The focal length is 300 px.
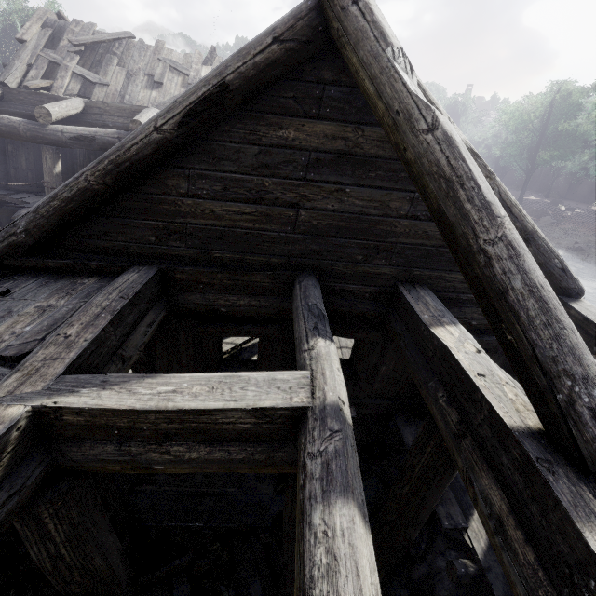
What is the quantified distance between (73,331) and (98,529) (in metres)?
1.98

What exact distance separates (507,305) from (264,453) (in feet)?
6.98

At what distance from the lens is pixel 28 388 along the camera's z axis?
2211 millimetres

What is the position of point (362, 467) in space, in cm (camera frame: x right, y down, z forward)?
(155, 407, 713)

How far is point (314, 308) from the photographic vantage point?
11.6 feet

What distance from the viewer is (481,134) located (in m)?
41.4

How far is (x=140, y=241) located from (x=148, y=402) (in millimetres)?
2883

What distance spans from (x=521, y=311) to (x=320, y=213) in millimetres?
2706

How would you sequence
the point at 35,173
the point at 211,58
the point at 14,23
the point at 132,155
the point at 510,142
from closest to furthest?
the point at 132,155
the point at 35,173
the point at 211,58
the point at 14,23
the point at 510,142

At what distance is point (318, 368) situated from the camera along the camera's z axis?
2506 millimetres

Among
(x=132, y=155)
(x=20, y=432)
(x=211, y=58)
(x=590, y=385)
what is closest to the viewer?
(x=590, y=385)

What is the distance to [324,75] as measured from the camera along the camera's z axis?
342 cm

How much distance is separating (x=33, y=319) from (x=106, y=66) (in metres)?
12.7

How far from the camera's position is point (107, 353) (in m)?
3.05

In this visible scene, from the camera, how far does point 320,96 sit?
3.51m

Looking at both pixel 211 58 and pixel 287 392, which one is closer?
pixel 287 392

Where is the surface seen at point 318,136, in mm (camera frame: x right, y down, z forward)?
(260, -2004, 3695)

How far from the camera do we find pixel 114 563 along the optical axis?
3.32 m

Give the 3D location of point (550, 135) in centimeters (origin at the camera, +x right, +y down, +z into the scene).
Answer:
(2585, -1661, 3047)

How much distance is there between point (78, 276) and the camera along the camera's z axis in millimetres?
4176

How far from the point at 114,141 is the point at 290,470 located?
9708mm

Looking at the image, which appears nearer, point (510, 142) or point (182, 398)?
point (182, 398)
